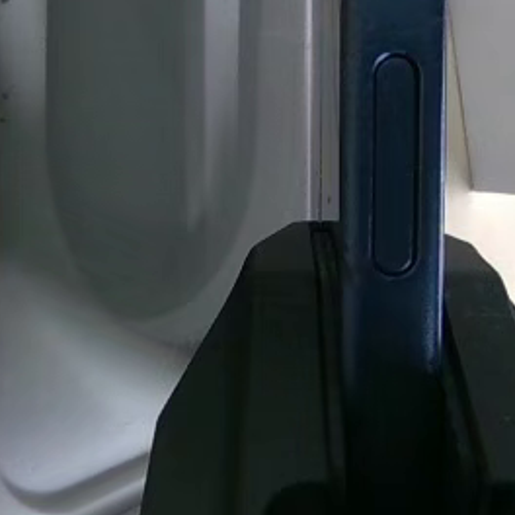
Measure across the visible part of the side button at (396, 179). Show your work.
Real span ≈ 1.9 cm
Edge pixels: (396, 53), (396, 276)
Apparent span = 276 − 53 = 223 px
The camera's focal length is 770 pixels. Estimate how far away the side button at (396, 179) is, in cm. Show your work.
Distance = focal length × real span ÷ apparent span = 770 × 1.9 ÷ 223 = 6.6 cm
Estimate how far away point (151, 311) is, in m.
0.114
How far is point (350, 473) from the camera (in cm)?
6.2
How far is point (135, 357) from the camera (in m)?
0.114
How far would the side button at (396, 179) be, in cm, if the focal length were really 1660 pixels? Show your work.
Distance = focal length × real span ÷ apparent span = 1660 × 1.9 ÷ 223 = 14.1 cm
